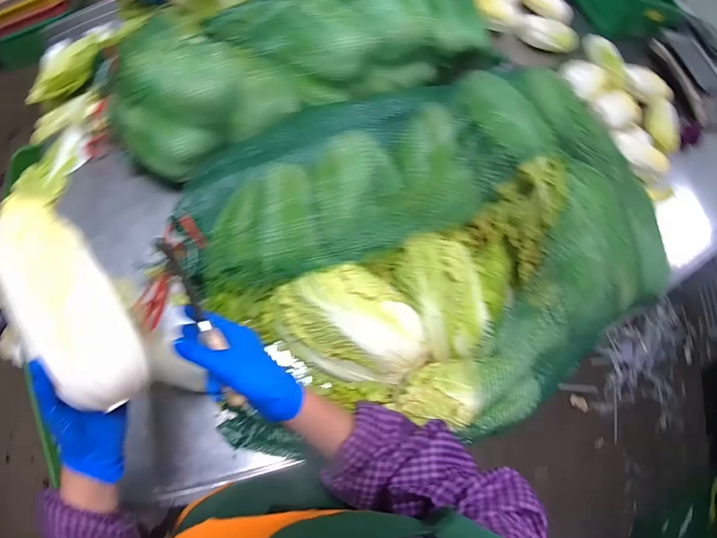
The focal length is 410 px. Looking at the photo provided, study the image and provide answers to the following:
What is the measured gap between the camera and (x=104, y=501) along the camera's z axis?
29.0 cm

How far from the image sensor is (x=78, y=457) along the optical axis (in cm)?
27.7

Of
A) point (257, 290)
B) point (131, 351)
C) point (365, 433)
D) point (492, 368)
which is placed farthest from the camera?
point (257, 290)

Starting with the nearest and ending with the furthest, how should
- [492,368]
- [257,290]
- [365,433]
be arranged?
[365,433], [492,368], [257,290]

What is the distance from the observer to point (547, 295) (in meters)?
0.46

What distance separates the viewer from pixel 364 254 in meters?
0.54

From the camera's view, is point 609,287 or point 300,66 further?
point 300,66

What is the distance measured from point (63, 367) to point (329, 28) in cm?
59.0

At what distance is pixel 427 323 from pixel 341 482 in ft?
0.82

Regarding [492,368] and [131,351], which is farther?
[492,368]

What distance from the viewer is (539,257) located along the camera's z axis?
1.662 feet

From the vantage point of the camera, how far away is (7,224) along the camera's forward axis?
24.3 cm

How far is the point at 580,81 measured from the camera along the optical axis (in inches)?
32.49

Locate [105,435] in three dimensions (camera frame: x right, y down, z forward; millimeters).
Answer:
(-217, 149, 291)

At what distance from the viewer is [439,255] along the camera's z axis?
548mm

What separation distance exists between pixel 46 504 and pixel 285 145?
516 millimetres

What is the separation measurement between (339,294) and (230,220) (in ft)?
0.70

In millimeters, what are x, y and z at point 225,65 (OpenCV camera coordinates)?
(-182, -303, 530)

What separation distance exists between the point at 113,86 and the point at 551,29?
0.99 m

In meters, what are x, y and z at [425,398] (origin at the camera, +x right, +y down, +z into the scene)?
(0.083, 0.149, 0.463)

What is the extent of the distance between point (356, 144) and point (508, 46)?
62.6cm

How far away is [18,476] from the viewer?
1.00 meters

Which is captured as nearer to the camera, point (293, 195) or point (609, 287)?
point (609, 287)
